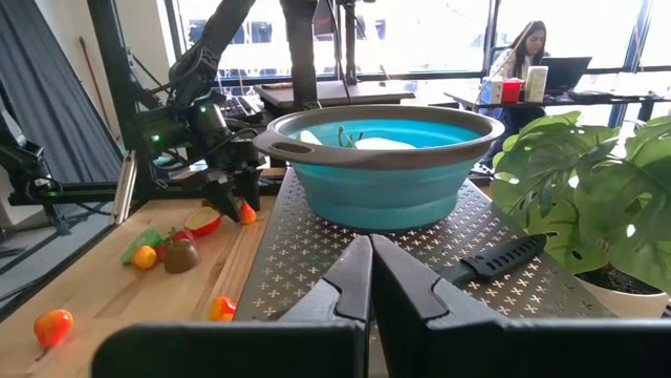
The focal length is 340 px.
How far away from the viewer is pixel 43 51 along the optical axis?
2.448 m

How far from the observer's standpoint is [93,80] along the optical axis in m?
3.072

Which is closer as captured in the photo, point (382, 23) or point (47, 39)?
point (47, 39)

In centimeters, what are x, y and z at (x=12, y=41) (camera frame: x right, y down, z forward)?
(-215.8, -96.1, 220.5)

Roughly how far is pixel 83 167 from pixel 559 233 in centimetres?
333.7

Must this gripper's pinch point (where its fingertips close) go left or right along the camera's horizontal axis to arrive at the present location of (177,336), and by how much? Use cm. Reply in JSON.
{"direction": "left", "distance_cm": 2.7}

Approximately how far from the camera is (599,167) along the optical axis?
244 mm

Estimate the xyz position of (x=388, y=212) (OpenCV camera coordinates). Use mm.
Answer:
(35, 18, 259)

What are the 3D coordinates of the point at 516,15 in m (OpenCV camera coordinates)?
(1.696, -1.695, 3.288)

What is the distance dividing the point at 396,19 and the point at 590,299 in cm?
359.4

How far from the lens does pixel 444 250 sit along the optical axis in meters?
0.256

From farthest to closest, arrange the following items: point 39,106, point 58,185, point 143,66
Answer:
1. point 39,106
2. point 58,185
3. point 143,66

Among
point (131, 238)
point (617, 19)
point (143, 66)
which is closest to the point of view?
point (131, 238)

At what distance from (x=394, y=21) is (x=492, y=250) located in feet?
11.645

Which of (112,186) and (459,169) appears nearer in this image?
(459,169)

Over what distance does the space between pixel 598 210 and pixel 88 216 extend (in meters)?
3.268

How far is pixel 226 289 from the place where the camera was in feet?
1.428

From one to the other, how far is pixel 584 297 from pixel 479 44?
3.716 m

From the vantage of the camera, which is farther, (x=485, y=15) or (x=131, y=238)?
(x=485, y=15)

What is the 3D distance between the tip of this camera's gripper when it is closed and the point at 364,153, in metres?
0.112

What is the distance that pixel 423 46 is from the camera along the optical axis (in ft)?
11.115

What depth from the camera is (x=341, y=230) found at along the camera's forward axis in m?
0.287

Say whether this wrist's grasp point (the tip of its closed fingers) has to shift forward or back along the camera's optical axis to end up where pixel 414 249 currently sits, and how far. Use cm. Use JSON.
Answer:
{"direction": "forward", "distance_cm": 14.9}

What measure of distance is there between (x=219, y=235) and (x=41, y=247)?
2.471 metres

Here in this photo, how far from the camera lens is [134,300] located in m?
0.416

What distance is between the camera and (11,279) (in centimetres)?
189.2

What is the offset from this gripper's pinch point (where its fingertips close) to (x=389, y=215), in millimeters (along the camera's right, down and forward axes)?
(25, 2, 151)
